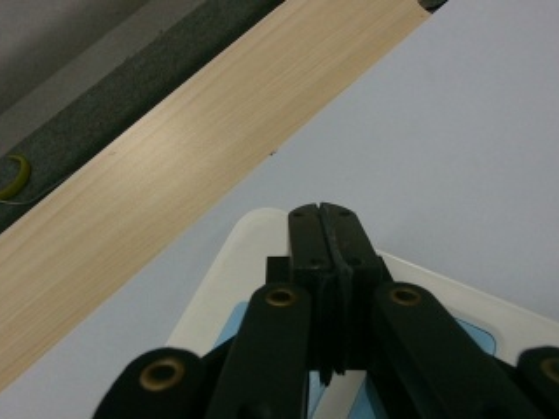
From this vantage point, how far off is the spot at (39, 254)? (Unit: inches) Roughly 8.3 in
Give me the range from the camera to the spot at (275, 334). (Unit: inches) Roughly 2.4 in
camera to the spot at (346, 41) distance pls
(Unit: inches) Roughly 8.7 in
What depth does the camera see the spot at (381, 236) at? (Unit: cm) Roughly 14.5 cm
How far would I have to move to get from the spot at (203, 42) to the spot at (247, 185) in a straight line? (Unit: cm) Roughly 128.2 cm
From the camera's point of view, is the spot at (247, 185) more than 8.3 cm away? Yes
